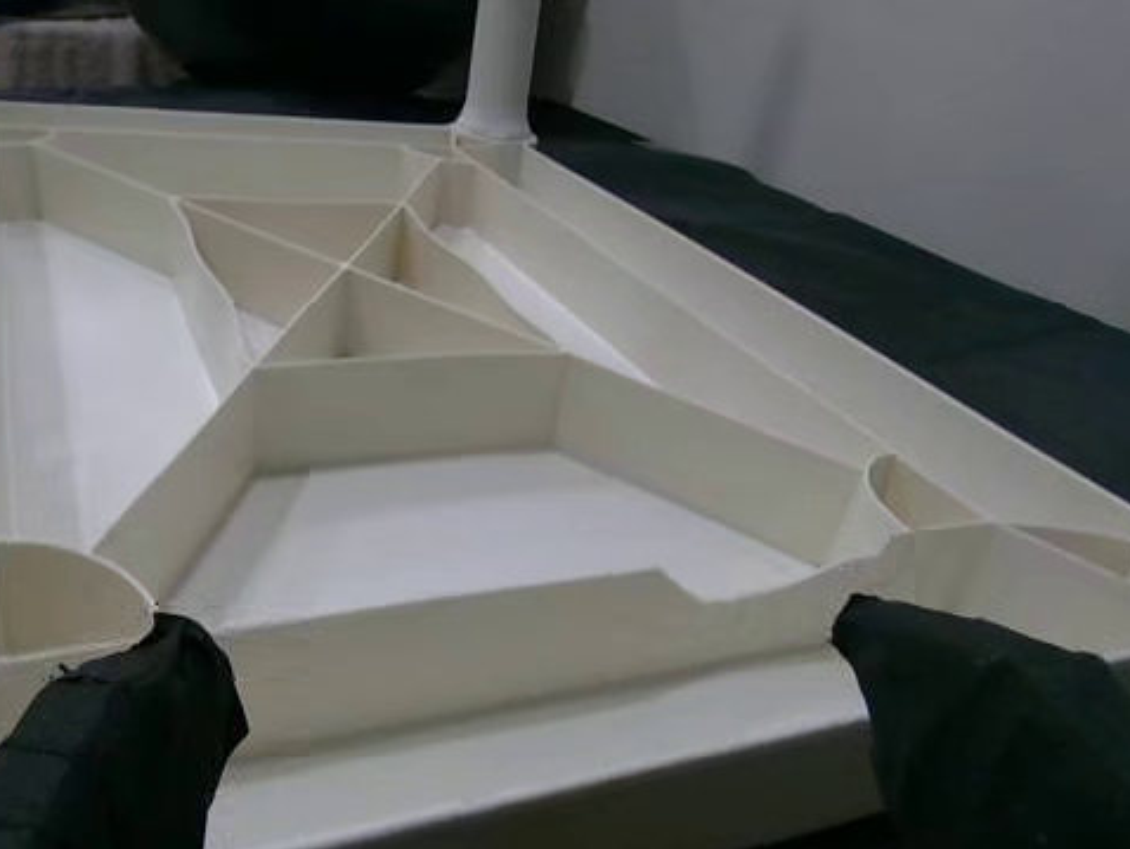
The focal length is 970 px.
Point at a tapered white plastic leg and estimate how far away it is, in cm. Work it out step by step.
Pixel: (495, 117)
Edges: (471, 69), (530, 71)
Span in pixels = sqrt((530 - 471)^2 + (71 - 69)^2) = 59 px
True span: about 3.3 cm
Distance = focal length * true span / span in pixels = 970 * 3.3 / 59 = 54.3 cm
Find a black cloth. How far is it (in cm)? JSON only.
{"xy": [1053, 814], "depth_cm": 7.0}
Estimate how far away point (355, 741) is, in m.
0.193
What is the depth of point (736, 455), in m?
0.286
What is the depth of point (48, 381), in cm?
30.1
